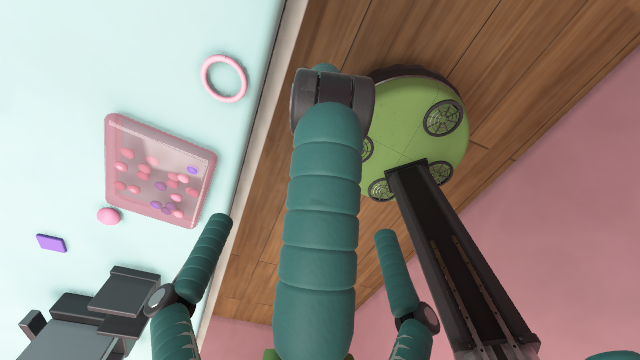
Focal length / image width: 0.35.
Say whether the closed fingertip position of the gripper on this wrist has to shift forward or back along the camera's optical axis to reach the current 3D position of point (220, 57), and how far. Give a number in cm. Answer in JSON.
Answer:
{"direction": "forward", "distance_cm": 15.0}

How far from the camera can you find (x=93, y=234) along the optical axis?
48.2 cm

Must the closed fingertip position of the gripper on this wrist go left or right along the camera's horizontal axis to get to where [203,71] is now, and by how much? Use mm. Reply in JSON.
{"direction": "left", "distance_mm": 136}

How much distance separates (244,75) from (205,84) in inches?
2.04

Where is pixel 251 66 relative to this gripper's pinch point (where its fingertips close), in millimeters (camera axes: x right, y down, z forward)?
(-79, -145, 163)

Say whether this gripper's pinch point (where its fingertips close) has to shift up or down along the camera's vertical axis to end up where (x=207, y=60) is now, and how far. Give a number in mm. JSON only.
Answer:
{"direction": "up", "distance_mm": 147}

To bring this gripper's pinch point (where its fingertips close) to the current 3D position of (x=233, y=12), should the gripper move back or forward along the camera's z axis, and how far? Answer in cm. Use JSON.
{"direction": "forward", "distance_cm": 13.0}

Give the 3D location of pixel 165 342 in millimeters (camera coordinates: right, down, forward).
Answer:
(-54, 57, 84)

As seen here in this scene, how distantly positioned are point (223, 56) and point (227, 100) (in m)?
0.05

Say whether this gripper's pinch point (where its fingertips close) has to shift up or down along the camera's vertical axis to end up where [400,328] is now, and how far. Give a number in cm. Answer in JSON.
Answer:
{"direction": "down", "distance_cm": 6.1}

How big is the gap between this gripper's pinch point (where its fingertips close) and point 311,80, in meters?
0.09

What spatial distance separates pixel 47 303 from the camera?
25.78 inches

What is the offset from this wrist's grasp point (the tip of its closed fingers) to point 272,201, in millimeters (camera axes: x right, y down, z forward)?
(-276, 122, 1284)

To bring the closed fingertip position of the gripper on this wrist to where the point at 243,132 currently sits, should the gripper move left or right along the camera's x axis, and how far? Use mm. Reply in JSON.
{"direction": "left", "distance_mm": 107}

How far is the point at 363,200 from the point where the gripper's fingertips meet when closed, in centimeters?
130.6

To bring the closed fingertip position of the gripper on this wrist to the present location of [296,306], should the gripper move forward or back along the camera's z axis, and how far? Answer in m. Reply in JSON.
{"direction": "back", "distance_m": 0.095}

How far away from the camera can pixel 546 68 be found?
0.97 m

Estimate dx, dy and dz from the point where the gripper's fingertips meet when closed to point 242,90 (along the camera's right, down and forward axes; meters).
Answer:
(-0.093, -0.119, 0.172)

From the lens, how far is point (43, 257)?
0.53 meters

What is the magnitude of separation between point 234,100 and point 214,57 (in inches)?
2.05
